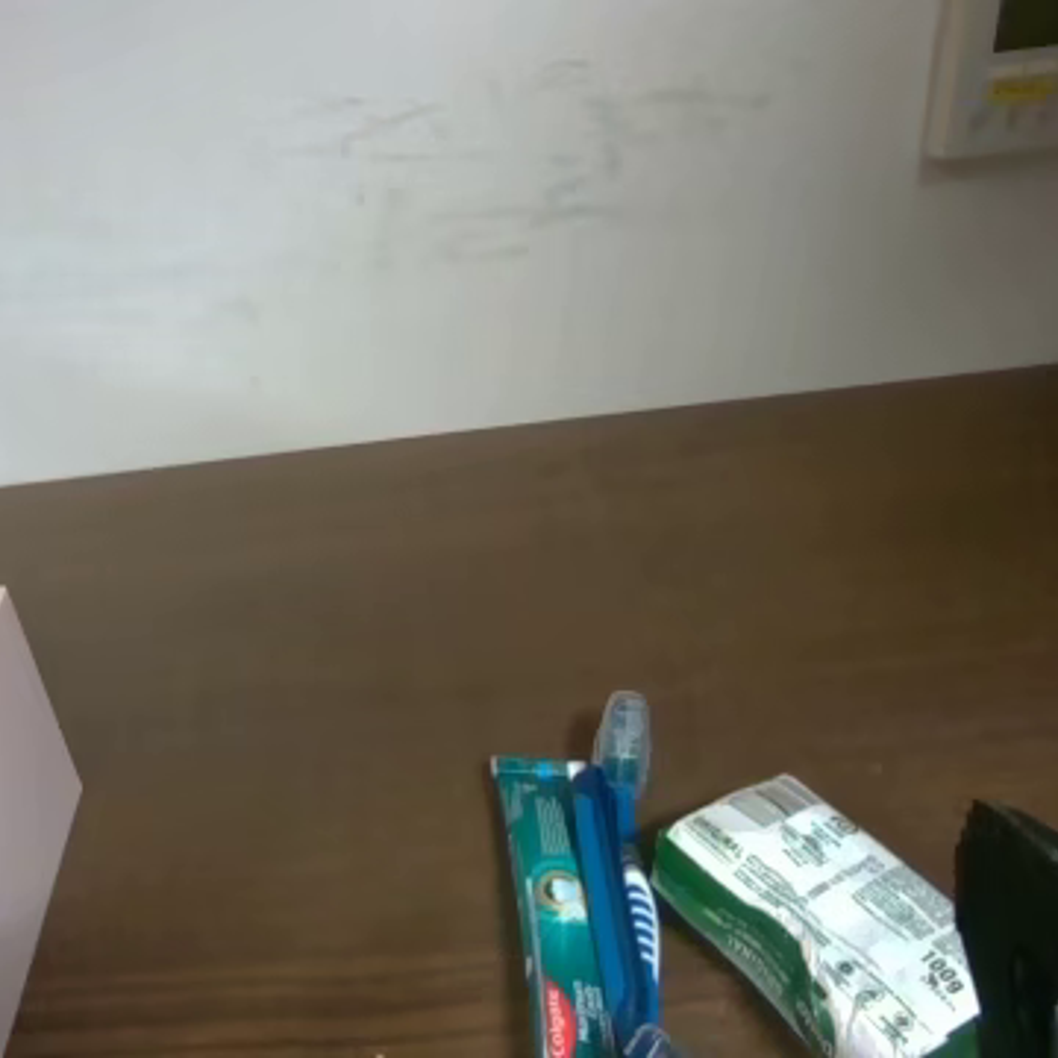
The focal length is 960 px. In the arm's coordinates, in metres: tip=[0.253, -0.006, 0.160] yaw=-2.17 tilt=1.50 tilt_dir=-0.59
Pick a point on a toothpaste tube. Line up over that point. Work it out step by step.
Toothpaste tube: at (536, 780)
Where the gripper would land: below the image
Error right in the image ~ 0.021 m
Error up in the image ~ 0.179 m
Image right, in the arm's axes = (cos(yaw), sin(yaw)) = (cos(-2.17), sin(-2.17)) = (-0.564, -0.826)
Image up, in the arm's axes = (-sin(yaw), cos(yaw)) = (0.826, -0.564)
Move = error right * image right + error up * image up = 0.021 * (-0.564, -0.826) + 0.179 * (0.826, -0.564) = (0.136, -0.118) m
Target = tip + move = (0.253, -0.006) + (0.136, -0.118) = (0.389, -0.124) m
Length of the move = sqrt(0.136**2 + (-0.118)**2) = 0.180 m
Already lined up (within 0.02 m)? 0.180 >= 0.02, so no
